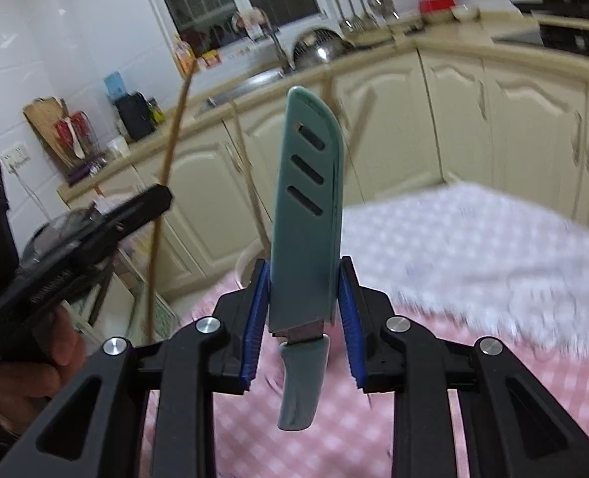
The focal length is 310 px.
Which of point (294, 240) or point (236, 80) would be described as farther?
point (236, 80)

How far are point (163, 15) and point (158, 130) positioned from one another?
27.82 inches

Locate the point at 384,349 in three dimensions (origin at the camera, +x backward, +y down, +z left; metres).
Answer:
(-0.076, 0.030, -0.023)

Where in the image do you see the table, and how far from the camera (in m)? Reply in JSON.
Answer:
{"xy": [477, 332], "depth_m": 0.244}

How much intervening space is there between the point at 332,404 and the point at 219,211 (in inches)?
46.03

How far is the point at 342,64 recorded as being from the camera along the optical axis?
3.451 feet

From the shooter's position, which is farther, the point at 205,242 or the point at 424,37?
the point at 205,242

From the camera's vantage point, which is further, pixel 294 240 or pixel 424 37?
pixel 424 37

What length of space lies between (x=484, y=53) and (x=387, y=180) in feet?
2.518

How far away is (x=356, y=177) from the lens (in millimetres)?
1347

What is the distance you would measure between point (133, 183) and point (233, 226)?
48.8cm

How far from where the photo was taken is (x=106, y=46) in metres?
1.226

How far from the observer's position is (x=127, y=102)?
1.204 metres

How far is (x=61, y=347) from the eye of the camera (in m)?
0.139

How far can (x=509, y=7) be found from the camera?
34.42 inches

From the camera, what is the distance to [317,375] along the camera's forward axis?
119mm

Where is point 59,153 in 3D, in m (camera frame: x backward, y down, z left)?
(-1.075, -0.332, 1.077)

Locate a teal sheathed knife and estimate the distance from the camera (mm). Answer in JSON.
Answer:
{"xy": [309, 201], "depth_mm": 113}

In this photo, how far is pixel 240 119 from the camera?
1.117 m
